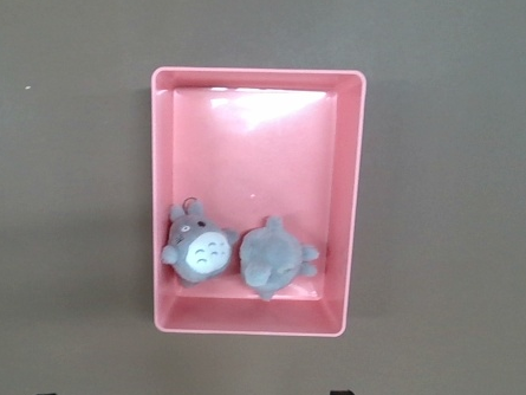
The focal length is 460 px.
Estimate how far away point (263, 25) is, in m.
0.591
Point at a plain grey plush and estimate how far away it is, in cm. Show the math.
Location: (274, 258)
Endpoints: (241, 273), (299, 241)
Apparent span = sqrt((299 - 241)**2 + (273 - 241)**2) = 66 px
Physical span ~ 8.9 cm
Distance = focal length * physical span / apparent span = 460 * 8.9 / 66 = 62.0 cm
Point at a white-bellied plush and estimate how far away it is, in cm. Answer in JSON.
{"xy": [202, 246], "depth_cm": 58.9}
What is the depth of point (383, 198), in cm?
63.9
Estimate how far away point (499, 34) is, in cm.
58.4
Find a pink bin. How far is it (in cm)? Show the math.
Location: (251, 137)
Endpoints: (252, 333), (259, 70)
Apparent span = sqrt((259 - 252)**2 + (333 - 70)**2) = 263 px
Physical span ~ 32.6 cm
Distance = focal length * physical span / apparent span = 460 * 32.6 / 263 = 57.0 cm
